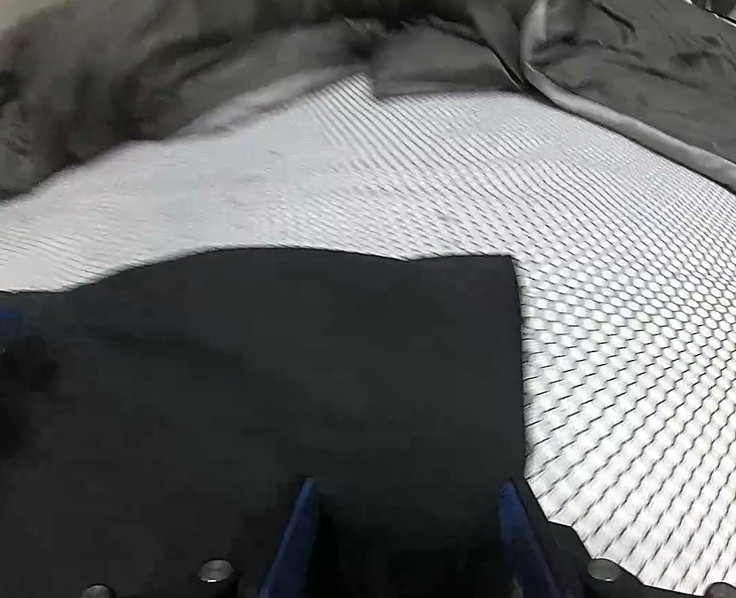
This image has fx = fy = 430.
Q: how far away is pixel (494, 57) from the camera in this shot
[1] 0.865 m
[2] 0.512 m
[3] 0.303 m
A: 2
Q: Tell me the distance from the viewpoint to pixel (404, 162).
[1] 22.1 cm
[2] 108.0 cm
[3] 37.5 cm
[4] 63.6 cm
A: 3
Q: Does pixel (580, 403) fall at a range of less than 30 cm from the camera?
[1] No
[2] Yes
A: 2
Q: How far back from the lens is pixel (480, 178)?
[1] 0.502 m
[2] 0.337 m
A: 2
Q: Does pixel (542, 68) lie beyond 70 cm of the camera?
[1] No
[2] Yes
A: 1
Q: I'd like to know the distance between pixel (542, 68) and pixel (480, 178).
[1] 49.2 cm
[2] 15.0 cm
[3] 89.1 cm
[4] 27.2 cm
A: 4
